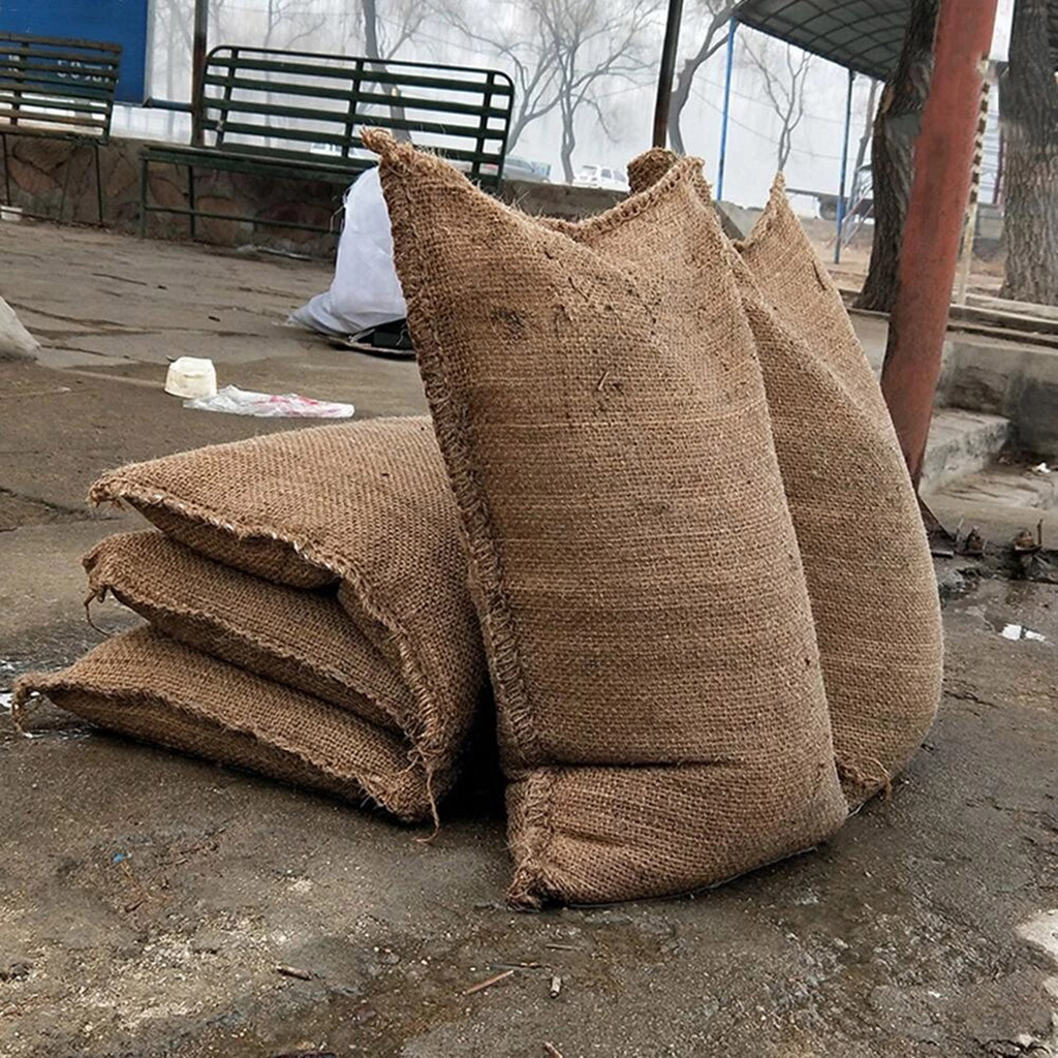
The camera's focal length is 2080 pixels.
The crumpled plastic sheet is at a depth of 14.3 ft.
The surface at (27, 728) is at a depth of 9.5 ft.
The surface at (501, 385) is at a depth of 8.8 ft.
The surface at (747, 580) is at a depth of 8.9 ft.
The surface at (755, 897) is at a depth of 9.0 ft.
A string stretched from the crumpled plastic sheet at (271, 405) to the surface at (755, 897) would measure 6.5 ft.
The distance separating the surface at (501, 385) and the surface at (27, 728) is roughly 2.7 ft.
